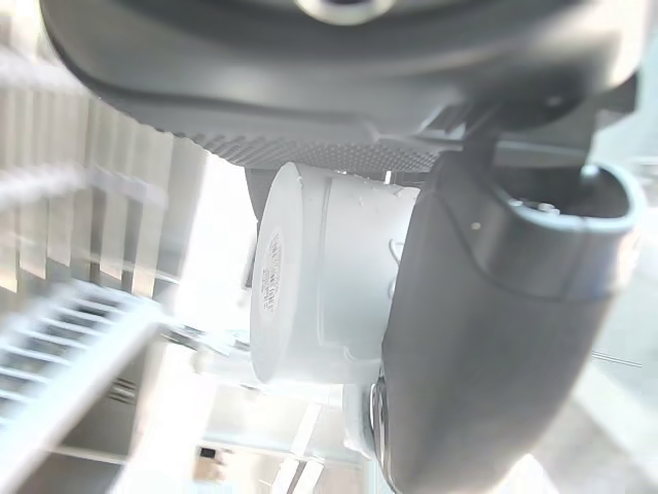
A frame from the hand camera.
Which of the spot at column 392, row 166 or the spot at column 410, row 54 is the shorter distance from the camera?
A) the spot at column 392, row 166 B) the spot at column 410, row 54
B

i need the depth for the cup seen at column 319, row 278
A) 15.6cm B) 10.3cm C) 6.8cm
C

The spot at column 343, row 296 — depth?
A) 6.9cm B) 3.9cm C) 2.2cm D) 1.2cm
A

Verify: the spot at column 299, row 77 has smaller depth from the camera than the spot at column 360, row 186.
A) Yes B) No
A

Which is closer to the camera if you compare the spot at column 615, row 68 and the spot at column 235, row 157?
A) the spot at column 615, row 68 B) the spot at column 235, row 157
A

